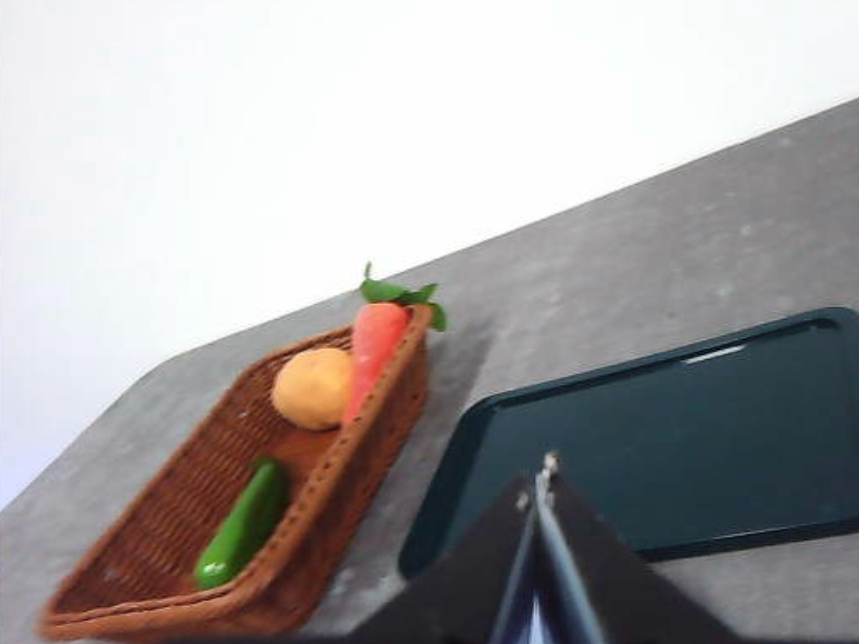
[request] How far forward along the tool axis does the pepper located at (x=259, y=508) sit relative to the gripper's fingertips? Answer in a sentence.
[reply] Looking down the gripper's axis, the fingertips are behind the pepper located at (x=259, y=508) by 0.307 metres.
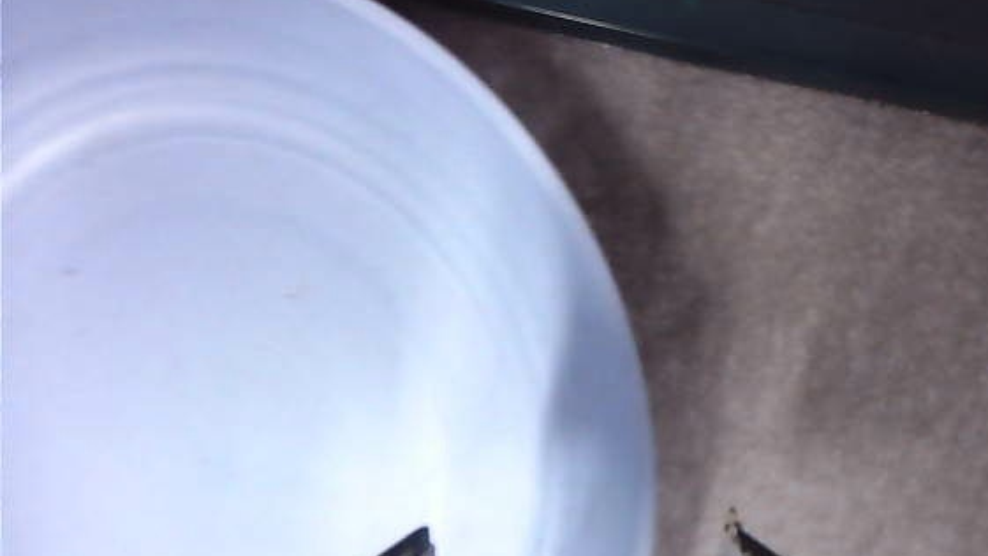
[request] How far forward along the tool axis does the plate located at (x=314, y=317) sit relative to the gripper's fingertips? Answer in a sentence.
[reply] Looking down the gripper's axis, the fingertips are behind the plate located at (x=314, y=317) by 0.043 metres.
